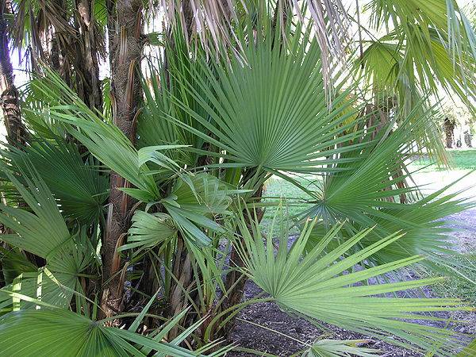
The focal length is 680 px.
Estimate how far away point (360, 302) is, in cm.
227.4
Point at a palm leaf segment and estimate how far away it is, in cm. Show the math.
Pixel: (270, 106)
Endpoints: (178, 78), (355, 133)
Apparent span = sqrt((355 - 178)^2 + (133 - 78)^2) = 185 px
Actual span: about 72.1 cm
Distance = focal length * actual span / apparent span = 680 * 72.1 / 185 = 265.0 cm
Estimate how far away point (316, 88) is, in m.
2.680
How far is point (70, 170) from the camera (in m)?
2.837
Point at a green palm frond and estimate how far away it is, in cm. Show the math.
Pixel: (344, 287)
Endpoints: (241, 244), (454, 333)
Apparent span = sqrt((454 - 241)^2 + (333 - 244)^2) = 231 px
Actual span: about 78.0 cm
Distance = focal length * actual span / apparent span = 680 * 78.0 / 231 = 229.6 cm
